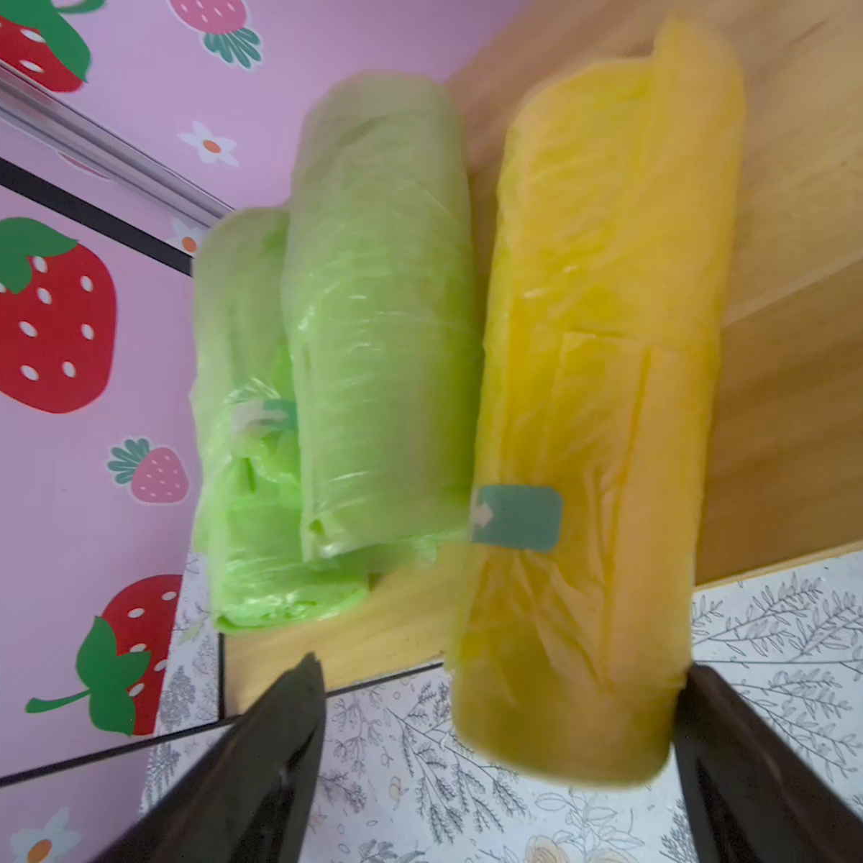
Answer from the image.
1. If they were matching objects, which would take up fewer pixels in this wrist-camera shot, the green roll at pixel (x=379, y=295) or the yellow plastic roll at pixel (x=570, y=654)?
The green roll
2. If a robot wrongly reported which side of the yellow plastic roll at pixel (x=570, y=654) the green roll at pixel (x=379, y=295) is on, what did it report, left or right?
Right
3. Is the yellow plastic roll at pixel (x=570, y=654) the wrong answer to 'which is more to the right in this image, the yellow plastic roll at pixel (x=570, y=654) or the green roll at pixel (x=379, y=295)?'
No
4. Does the green roll at pixel (x=379, y=295) fail to be farther from the camera than the yellow plastic roll at pixel (x=570, y=654)?
No
